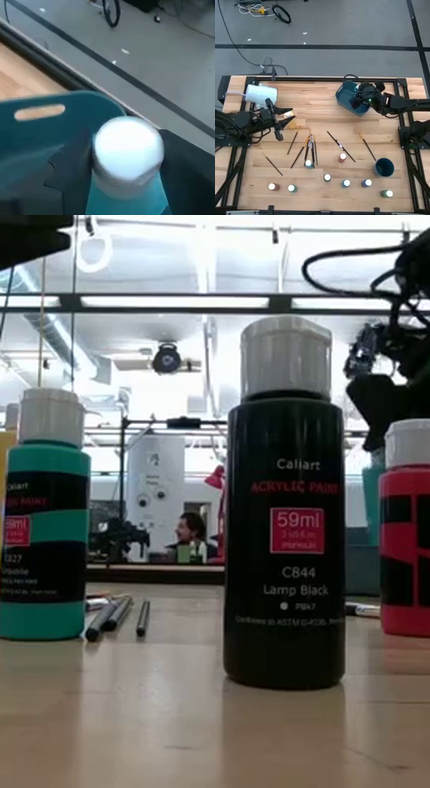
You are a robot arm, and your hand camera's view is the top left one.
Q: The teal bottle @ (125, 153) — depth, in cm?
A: approximately 9.1 cm
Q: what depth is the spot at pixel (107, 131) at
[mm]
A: approximately 95 mm
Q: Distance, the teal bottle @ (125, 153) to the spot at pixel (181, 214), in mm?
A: approximately 27 mm
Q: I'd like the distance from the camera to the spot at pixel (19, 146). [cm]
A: approximately 25.1 cm
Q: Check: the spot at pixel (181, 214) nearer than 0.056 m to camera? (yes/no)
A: no
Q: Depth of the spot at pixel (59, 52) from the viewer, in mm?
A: approximately 1689 mm
